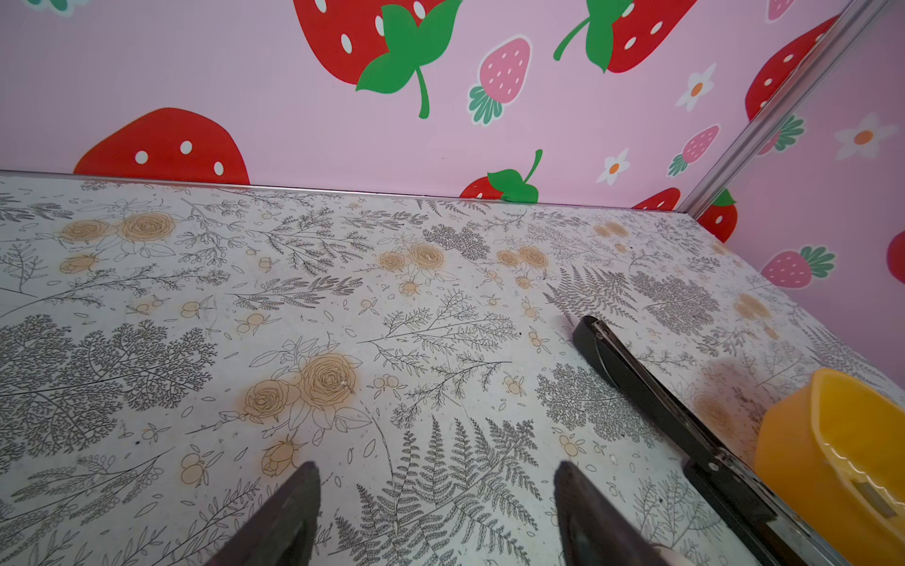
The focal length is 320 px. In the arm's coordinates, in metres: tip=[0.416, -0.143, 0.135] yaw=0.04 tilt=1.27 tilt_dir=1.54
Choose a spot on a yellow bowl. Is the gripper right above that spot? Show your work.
Yellow bowl: pixel (799, 458)
Spot straight below the gripper: (387, 559)
Offset right in the image ≈ 0.289 m
Offset up in the image ≈ 0.053 m
Image right, in the arm's axes = (cos(yaw), sin(yaw)) = (cos(0.04), sin(0.04)) = (0.999, 0.040)
Image up, in the arm's axes = (-sin(yaw), cos(yaw)) = (-0.040, 0.999)
Move = offset right × image right + offset up × image up = 0.289 × (0.999, 0.040) + 0.053 × (-0.040, 0.999) = (0.287, 0.065) m
Goal = tip + move = (0.416, -0.143) + (0.287, 0.065) = (0.703, -0.078) m
Distance to move = √(0.287² + 0.065²) = 0.294 m
Lined up (within 0.02 m)? 0.294 ≥ 0.02, so no
